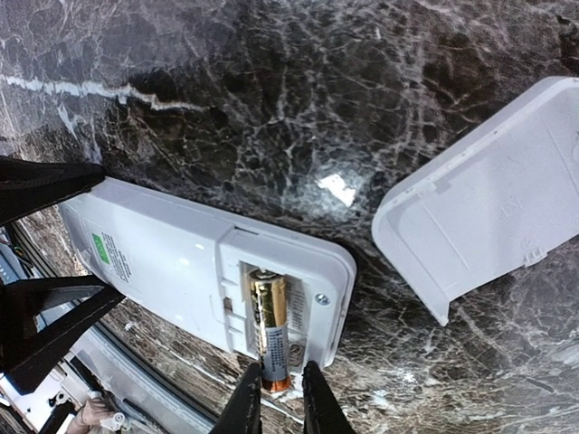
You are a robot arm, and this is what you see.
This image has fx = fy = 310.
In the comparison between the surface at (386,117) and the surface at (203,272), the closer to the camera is the surface at (386,117).
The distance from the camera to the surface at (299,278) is 7.6 centimetres.
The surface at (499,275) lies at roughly 6.3 centimetres from the camera.
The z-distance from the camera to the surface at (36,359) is 9.4 centimetres.
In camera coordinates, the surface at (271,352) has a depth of 8.8 centimetres.
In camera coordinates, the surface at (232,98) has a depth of 7.5 centimetres.
